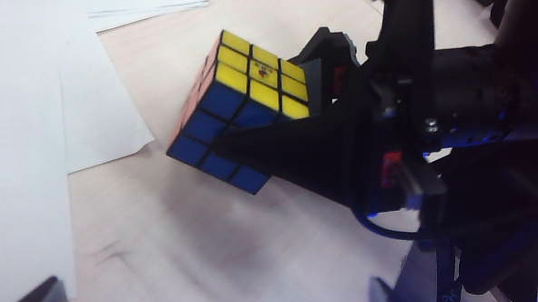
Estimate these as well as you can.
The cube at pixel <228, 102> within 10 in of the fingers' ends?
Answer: Yes.
